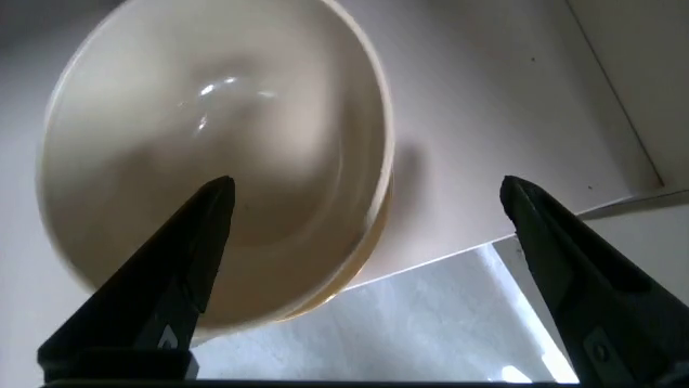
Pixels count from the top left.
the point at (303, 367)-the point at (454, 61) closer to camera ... point at (454, 61)
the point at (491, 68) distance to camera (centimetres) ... 19.7
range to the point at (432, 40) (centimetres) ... 20.4
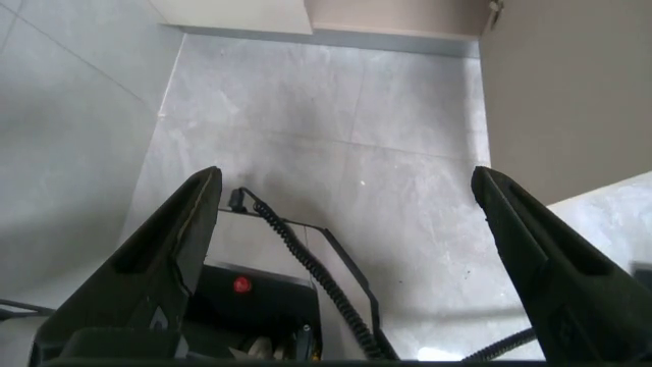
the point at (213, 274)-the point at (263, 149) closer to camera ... point at (213, 274)
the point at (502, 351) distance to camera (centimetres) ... 66.0
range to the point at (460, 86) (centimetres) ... 82.0
